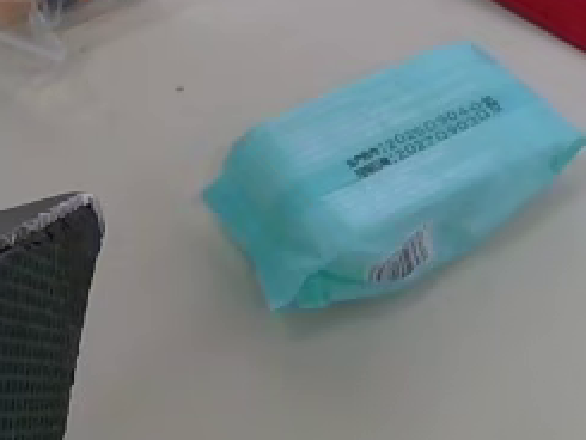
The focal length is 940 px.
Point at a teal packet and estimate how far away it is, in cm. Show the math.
Position in the image: (374, 185)
Endpoints: (355, 85), (443, 263)
Apparent size = √((443 − 355)² + (263 − 85)²) = 199 px
True size ≈ 5.0 cm
Depth = focal length × true size ÷ apparent size = 940 × 5.0 ÷ 199 = 23.6 cm
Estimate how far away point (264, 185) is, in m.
0.222
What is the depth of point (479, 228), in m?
0.240
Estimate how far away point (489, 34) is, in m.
0.307
